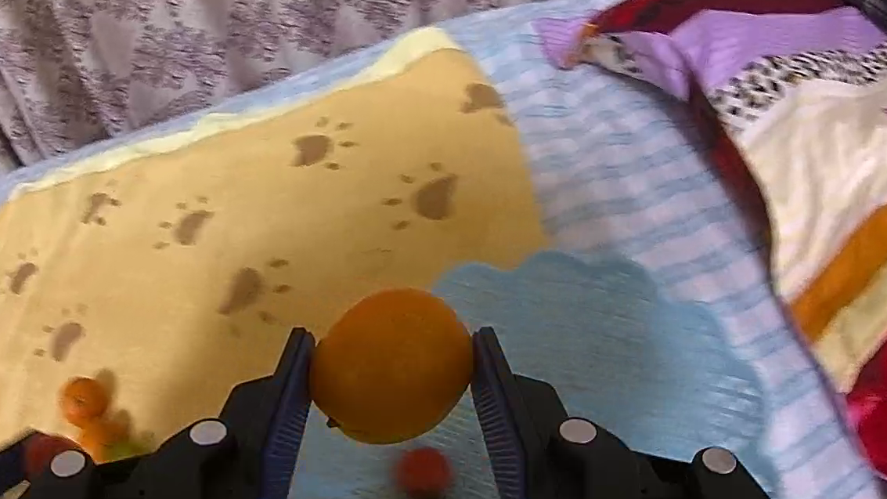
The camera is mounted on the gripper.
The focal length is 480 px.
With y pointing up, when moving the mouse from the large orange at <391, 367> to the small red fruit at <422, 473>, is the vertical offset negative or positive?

negative

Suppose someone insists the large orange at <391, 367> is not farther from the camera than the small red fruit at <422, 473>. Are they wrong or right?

right

